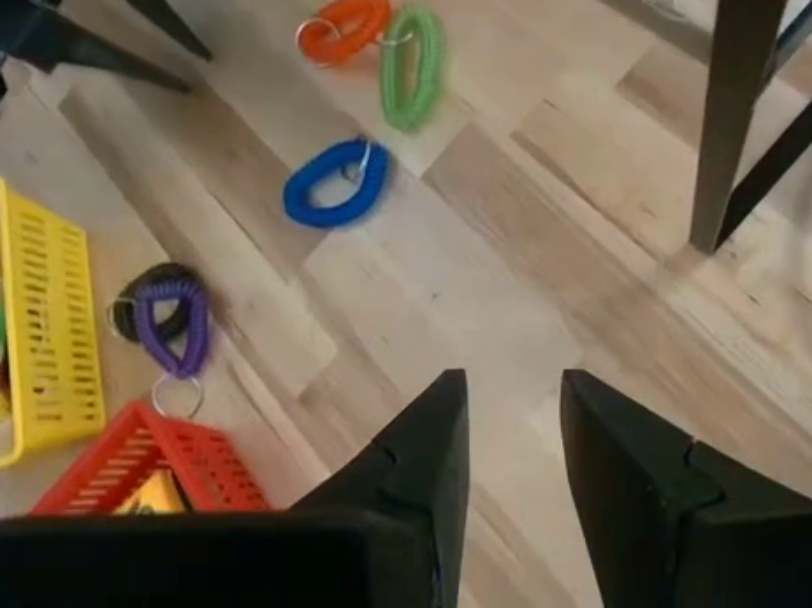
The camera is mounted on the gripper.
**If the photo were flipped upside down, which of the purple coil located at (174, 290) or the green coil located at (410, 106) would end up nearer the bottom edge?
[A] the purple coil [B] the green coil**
B

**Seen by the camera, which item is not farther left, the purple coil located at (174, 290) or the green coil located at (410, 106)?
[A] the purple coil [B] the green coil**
B

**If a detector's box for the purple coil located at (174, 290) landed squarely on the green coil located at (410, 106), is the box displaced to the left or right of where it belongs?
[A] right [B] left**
A

